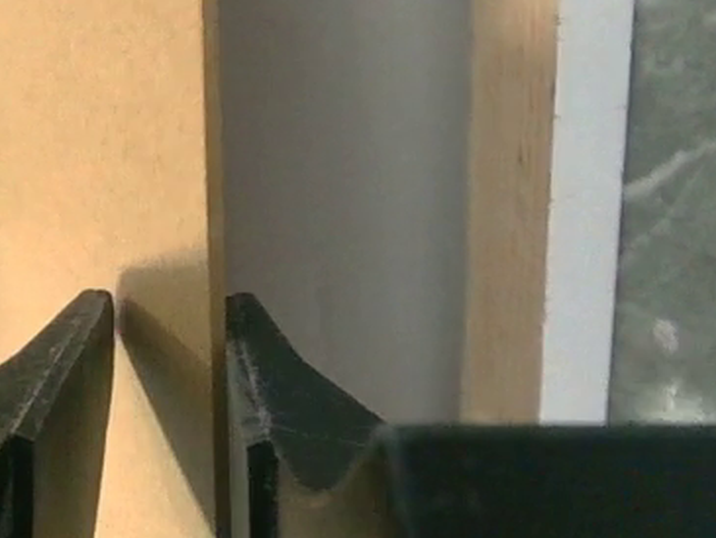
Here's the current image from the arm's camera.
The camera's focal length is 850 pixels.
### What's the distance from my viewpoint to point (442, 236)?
0.173 m

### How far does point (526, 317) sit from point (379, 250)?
0.037 m

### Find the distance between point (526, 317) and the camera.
0.161 m

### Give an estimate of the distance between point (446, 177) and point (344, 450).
0.096 m

